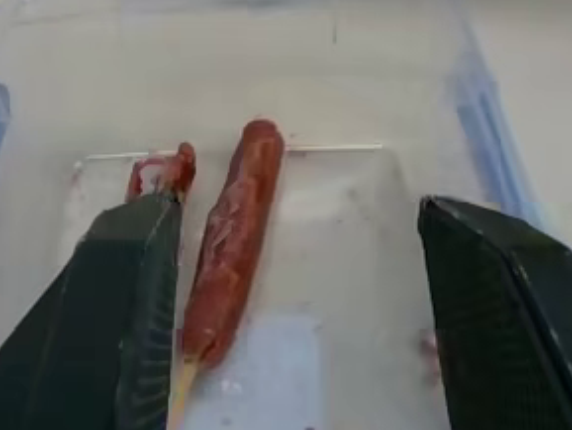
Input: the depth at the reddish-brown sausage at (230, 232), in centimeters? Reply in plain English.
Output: Along the camera's viewing axis, the reddish-brown sausage at (230, 232) is 22.4cm out.
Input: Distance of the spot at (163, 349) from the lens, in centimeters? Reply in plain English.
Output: From where the picture was taken, the spot at (163, 349) is about 8.1cm away.
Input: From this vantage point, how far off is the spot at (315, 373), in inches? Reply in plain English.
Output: From where the picture was taken, the spot at (315, 373) is about 8.2in away.
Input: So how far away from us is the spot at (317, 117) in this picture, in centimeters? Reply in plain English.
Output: Measured from the camera, the spot at (317, 117) is 27.3cm away.
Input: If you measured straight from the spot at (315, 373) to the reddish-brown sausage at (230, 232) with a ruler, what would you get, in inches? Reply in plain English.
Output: The distance from the spot at (315, 373) to the reddish-brown sausage at (230, 232) is 1.8in.
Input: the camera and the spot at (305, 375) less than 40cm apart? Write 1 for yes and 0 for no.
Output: 1
